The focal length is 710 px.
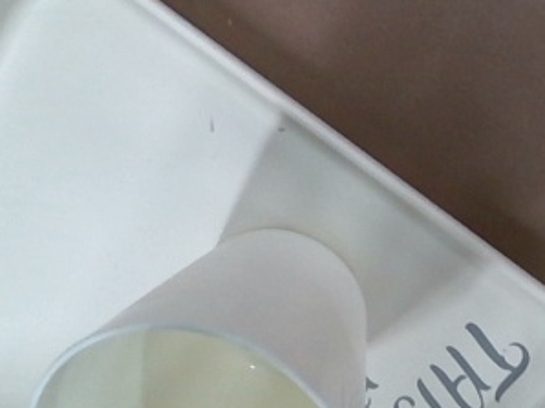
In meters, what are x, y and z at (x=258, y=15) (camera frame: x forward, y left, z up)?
(0.210, 0.004, 0.056)

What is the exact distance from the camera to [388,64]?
0.670 feet

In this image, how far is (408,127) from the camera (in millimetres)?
208

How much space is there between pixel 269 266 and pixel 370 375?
68mm

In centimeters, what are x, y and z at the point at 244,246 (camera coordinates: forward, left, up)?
(21.1, 0.8, -1.2)

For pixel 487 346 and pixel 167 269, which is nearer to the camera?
pixel 487 346

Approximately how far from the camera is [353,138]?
214 mm

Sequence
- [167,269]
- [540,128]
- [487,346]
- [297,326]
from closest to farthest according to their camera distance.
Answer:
[297,326] < [540,128] < [487,346] < [167,269]

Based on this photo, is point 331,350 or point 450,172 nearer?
point 331,350

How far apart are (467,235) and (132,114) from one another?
0.110 metres

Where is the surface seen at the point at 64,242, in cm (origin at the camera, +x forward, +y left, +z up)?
(24.9, 6.9, -1.3)

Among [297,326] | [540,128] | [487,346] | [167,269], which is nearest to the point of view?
[297,326]

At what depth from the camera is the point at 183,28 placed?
208mm

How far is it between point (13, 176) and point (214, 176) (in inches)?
2.74

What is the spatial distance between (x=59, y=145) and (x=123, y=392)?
0.085 m

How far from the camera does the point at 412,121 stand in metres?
0.207

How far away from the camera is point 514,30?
7.54 inches

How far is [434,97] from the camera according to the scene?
0.204 m

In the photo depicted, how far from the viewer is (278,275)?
187mm

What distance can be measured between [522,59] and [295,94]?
0.222ft

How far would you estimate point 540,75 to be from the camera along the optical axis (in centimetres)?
19.3

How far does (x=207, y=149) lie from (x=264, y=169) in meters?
0.019
